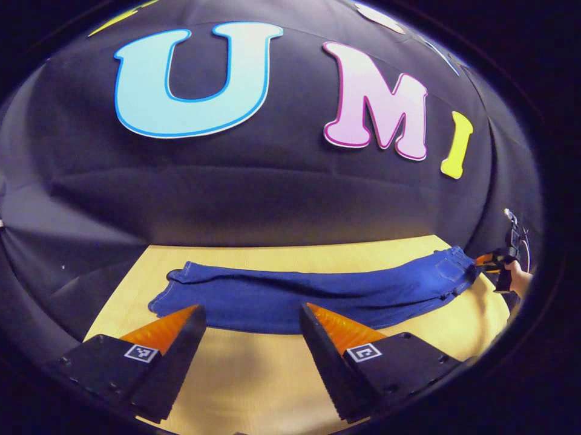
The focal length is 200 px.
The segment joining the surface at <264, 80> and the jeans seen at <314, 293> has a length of 47.7 cm.
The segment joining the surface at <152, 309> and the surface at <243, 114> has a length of 45.0 cm.
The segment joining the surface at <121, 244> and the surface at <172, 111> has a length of 43.9 cm.
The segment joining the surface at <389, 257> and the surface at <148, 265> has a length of 69.6 cm.
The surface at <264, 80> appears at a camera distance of 25.4 cm.
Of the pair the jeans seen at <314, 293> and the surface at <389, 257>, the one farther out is the surface at <389, 257>.
